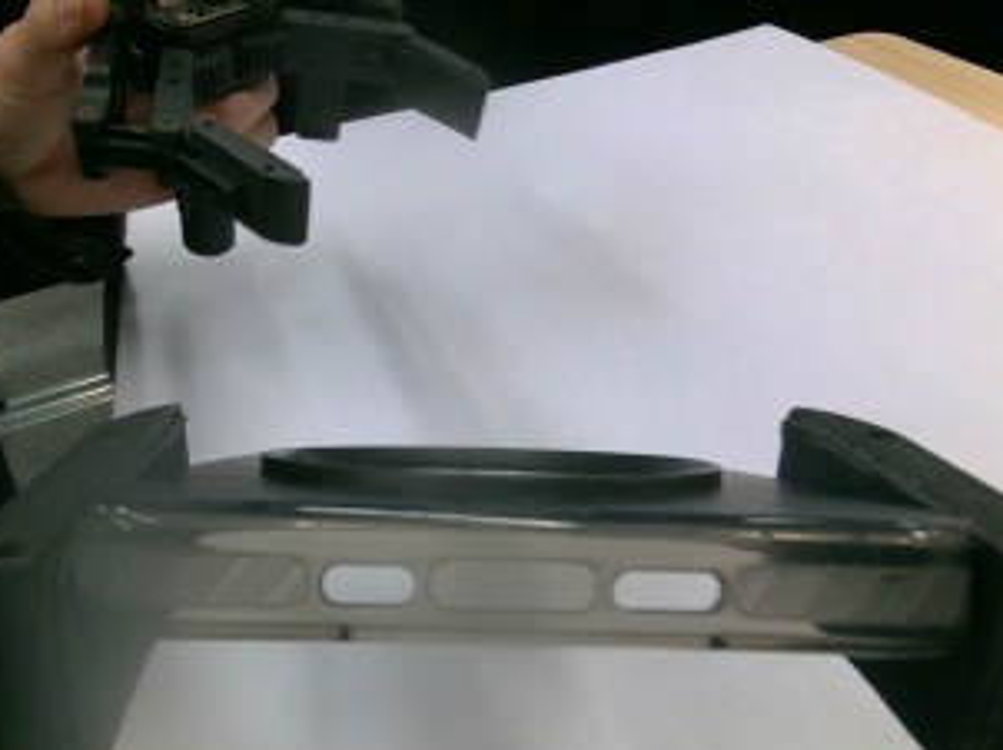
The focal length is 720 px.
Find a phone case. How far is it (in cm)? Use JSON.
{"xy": [509, 585], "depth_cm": 6.8}
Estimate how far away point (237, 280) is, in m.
0.39
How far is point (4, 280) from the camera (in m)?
0.32
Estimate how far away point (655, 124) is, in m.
0.46
